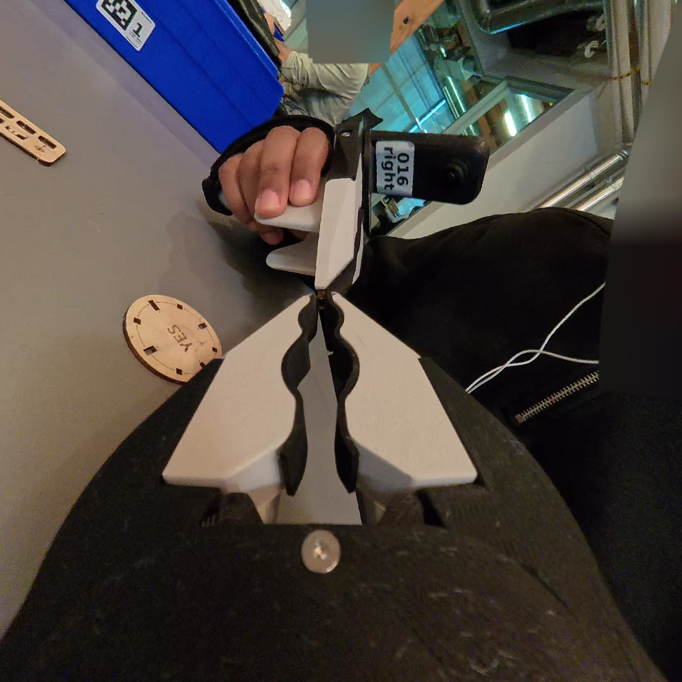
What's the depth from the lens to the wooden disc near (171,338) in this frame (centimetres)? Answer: 16.0 cm
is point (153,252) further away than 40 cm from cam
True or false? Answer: false
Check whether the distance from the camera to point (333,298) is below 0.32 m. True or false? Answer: true
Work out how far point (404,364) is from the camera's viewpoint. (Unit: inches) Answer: 3.7 in
